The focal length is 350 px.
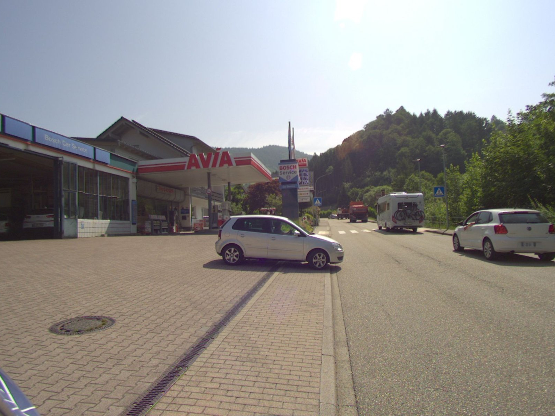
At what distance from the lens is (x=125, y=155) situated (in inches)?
968

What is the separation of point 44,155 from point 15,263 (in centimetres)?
912

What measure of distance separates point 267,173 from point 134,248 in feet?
54.0

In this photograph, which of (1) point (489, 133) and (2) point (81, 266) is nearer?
(2) point (81, 266)

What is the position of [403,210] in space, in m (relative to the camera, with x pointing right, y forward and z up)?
(8.34, 22.91, -0.17)

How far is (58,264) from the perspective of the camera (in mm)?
8551

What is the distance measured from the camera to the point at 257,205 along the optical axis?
61796 mm

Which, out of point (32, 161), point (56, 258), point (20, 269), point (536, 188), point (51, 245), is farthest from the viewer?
point (32, 161)

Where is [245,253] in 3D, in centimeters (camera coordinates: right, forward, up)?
(-92, 988, -126)

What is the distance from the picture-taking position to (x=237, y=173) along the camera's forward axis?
80.8ft

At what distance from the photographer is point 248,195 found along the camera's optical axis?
56.5 m

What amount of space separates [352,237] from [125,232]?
1439 centimetres

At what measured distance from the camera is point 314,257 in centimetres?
969

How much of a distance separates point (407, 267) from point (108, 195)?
66.8 ft

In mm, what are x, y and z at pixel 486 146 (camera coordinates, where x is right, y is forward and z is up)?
(13025, 21668, 3740)

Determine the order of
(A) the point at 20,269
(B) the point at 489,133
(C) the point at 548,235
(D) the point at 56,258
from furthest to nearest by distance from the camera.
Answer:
(B) the point at 489,133 → (D) the point at 56,258 → (C) the point at 548,235 → (A) the point at 20,269

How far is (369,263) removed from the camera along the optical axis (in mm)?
10446

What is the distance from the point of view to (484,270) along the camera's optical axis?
8.07m

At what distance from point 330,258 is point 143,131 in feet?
83.0

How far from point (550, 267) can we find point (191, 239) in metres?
13.3

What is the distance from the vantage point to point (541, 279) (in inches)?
269

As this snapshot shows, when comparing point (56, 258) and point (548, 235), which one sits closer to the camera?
point (548, 235)

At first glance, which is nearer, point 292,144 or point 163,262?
point 163,262
